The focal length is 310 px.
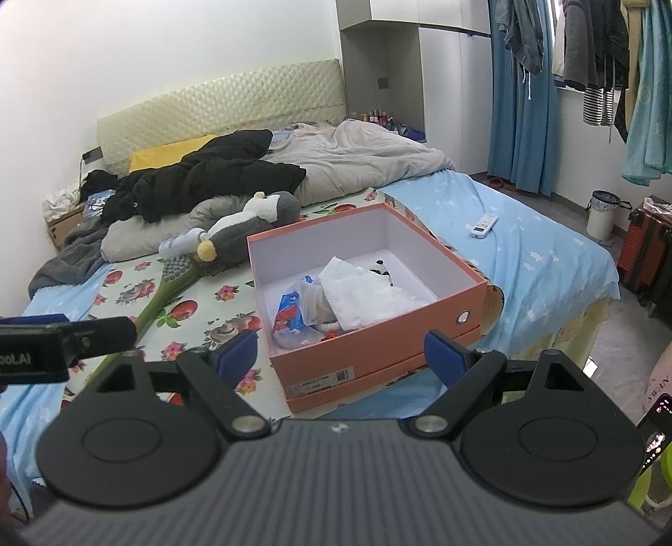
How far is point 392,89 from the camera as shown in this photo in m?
2.20

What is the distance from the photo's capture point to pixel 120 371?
2.71 inches

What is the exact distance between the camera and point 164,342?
1.767ft

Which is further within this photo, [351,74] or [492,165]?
[492,165]

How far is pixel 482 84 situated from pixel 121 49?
2.77 meters

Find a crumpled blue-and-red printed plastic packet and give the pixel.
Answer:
(290,313)

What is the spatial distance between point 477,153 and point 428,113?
657mm

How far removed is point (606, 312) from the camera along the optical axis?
25.60 inches

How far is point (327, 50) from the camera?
78.49 inches

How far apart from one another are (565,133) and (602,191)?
0.54 m

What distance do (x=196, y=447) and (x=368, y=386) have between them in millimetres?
398

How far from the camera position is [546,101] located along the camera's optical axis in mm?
1710

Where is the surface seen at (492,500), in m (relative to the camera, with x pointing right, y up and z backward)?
(0.024, -0.038, -0.034)

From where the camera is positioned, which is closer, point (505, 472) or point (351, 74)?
point (505, 472)

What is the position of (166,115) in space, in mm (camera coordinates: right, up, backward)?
(-1196, 973, -1724)

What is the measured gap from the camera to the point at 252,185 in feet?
2.87

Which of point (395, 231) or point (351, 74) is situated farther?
point (351, 74)

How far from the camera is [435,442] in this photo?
49 mm
